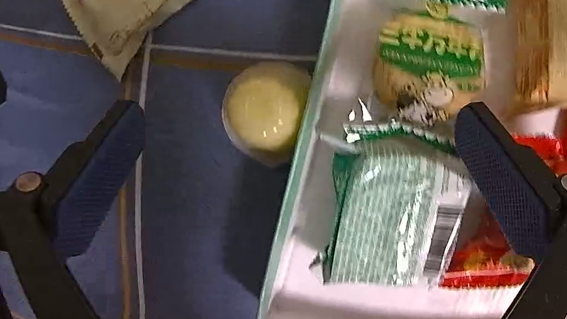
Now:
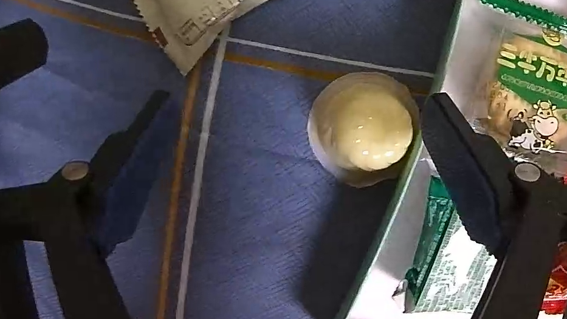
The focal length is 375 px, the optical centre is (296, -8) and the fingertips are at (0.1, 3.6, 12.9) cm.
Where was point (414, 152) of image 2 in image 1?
[305, 130]
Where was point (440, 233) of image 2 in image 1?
[340, 205]
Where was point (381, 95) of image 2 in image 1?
[275, 81]
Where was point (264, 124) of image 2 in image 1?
[186, 116]
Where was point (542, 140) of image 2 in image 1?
[435, 111]
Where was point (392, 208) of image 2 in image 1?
[296, 182]
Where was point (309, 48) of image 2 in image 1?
[218, 45]
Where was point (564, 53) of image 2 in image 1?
[456, 24]
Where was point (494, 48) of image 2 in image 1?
[379, 27]
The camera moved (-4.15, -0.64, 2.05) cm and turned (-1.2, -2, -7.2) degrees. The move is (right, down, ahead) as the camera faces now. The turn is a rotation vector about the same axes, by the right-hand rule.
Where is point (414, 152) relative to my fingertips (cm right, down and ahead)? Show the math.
In image 1: (305, 130)
Lens distortion: too large to triangulate
Depth ≈ 11.9 cm
Right of the camera ≈ 4.2 cm
Down from the camera ≈ 5.6 cm
From the fingertips = (right, down, depth) - fingertips = (4.2, 5.6, 11.9) - (0.1, 3.6, 12.9) = (4.1, 2.0, -1.0) cm
Between the fingers? maybe
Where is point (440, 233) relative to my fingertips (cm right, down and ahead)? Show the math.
In image 1: (340, 205)
Lens distortion: too large to triangulate
Depth ≈ 11.0 cm
Right of the camera ≈ 5.3 cm
Down from the camera ≈ 8.9 cm
From the fingertips = (right, down, depth) - fingertips = (5.3, 8.9, 11.0) - (0.1, 3.6, 12.9) = (5.2, 5.3, -1.9) cm
Between the fingers? no
